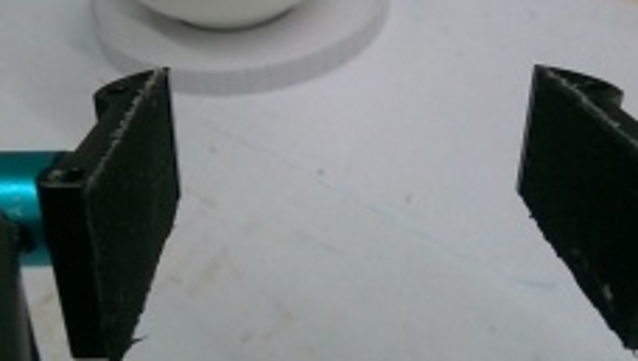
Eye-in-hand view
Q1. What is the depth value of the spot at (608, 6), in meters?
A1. Roughly 0.329 meters from the viewpoint.

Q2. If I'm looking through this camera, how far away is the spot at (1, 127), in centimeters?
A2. 28.1 centimeters, roughly.

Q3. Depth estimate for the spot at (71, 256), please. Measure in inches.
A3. Somewhere near 2.9 inches.

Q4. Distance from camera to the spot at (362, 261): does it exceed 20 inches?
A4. No.

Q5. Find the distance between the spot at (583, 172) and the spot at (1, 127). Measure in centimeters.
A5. 27.0 centimeters or so.

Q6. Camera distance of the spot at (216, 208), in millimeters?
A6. It's 243 millimeters away.

